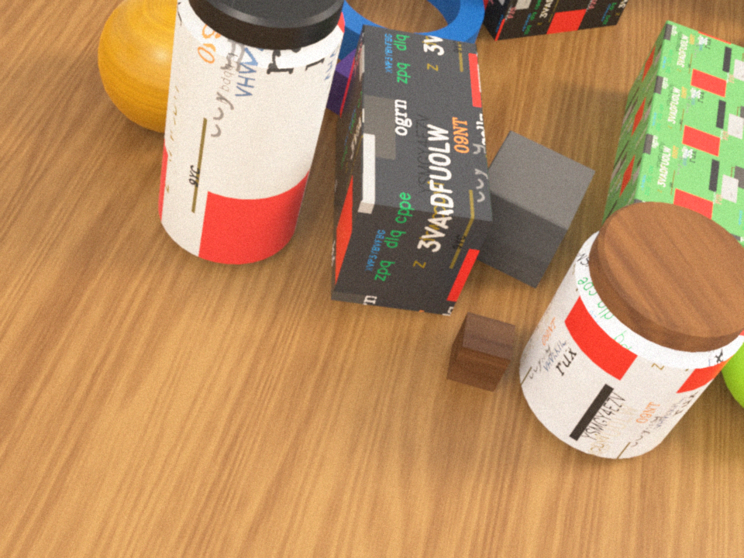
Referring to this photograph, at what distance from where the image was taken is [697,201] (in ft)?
1.792

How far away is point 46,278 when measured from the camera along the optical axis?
1.655 ft

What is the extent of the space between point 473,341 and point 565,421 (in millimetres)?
55

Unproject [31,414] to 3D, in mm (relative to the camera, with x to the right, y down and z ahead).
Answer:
(-144, 57, 460)

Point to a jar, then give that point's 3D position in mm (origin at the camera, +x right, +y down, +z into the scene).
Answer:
(636, 329), at (107, 20, 440)

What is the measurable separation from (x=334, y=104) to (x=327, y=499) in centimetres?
24.1

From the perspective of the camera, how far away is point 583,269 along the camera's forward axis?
46.4cm

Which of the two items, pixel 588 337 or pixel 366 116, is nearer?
pixel 588 337

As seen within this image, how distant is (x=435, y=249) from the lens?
1.646 feet

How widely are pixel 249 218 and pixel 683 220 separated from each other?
19.3cm

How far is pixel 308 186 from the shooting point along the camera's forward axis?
57.6cm

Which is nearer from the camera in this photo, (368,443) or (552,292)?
(368,443)

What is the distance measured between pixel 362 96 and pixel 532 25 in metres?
0.214

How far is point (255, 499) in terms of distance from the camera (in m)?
0.458

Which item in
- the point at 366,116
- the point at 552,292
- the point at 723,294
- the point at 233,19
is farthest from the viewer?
the point at 552,292

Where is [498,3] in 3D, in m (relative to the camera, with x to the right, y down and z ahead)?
(0.078, -0.170, 0.675)

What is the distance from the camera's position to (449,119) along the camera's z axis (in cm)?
52.2

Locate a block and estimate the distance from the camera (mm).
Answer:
[530, 207], 532 mm

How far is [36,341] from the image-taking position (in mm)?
483
